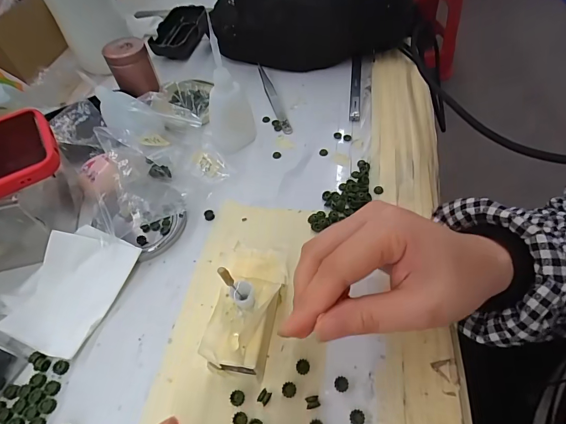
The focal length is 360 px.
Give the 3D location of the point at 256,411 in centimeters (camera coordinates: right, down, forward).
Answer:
(-1.6, 12.3, 22.4)

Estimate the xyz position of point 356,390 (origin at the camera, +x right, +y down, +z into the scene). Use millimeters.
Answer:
(47, 113, 227)

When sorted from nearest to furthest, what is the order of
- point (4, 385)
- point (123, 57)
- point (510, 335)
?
point (510, 335), point (4, 385), point (123, 57)

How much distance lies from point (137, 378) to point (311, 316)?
139mm

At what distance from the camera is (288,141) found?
1.214 feet

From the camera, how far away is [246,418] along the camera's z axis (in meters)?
0.222

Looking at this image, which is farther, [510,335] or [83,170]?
[83,170]

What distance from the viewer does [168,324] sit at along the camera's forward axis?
0.263 m

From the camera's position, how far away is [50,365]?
24.9 cm

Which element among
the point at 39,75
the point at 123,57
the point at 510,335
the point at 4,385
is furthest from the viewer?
the point at 39,75

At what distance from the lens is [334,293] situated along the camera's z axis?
0.183m

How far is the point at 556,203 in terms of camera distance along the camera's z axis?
31.7 cm

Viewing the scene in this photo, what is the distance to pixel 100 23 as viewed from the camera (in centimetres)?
43.5

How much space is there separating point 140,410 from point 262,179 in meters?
0.207

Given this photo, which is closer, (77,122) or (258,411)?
(258,411)

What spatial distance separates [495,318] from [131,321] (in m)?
0.254

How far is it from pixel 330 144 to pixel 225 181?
11.3cm

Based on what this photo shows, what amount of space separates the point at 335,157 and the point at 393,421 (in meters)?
0.226

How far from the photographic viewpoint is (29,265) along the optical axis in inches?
11.86

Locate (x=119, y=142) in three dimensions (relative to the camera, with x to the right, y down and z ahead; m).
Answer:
(-0.137, -0.059, 0.302)

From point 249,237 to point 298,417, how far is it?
0.137 m

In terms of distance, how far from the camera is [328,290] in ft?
0.601
